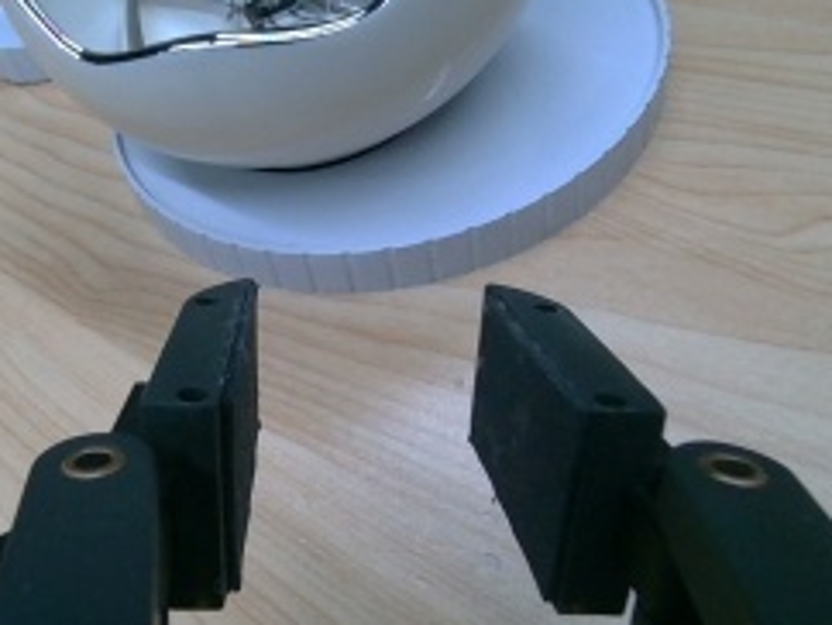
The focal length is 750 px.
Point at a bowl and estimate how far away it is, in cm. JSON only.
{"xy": [263, 36], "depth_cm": 14.2}
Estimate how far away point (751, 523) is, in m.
0.06
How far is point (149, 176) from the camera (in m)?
0.22
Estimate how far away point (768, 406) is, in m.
0.15
